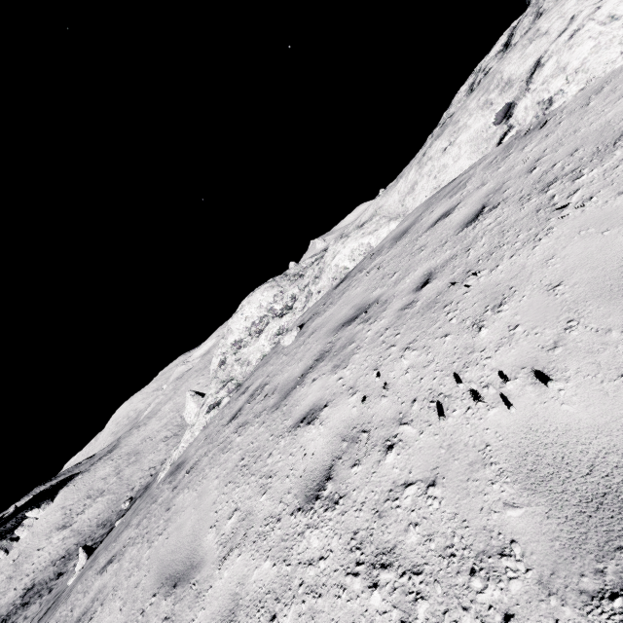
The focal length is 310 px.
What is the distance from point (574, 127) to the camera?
13.7 ft

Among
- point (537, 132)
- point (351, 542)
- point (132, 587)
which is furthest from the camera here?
point (537, 132)

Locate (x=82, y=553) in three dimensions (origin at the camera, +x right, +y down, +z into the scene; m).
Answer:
(-18.63, 19.66, 25.31)

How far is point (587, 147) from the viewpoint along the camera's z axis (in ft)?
11.8

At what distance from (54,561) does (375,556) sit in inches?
2370

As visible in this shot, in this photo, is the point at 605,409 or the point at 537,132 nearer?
the point at 605,409

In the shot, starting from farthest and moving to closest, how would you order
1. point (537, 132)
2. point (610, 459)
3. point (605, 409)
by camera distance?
point (537, 132), point (605, 409), point (610, 459)

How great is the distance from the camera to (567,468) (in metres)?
1.67

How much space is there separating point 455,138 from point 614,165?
535 centimetres

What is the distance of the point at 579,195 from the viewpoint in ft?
10.1

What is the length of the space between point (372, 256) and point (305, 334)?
245cm

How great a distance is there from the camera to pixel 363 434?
2994 mm

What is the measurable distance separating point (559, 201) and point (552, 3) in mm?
11771

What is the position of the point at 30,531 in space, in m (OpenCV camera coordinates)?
(-53.08, 41.49, 58.88)

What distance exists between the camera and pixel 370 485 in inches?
100

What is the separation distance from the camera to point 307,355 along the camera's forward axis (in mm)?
5699

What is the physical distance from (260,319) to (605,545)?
10.3 meters

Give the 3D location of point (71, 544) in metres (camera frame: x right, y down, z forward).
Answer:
(-32.33, 31.41, 41.97)

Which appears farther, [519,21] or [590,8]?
[519,21]

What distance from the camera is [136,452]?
58.2m

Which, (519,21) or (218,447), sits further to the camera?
(519,21)

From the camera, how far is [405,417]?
2.75 m

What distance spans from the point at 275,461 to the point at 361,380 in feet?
4.80
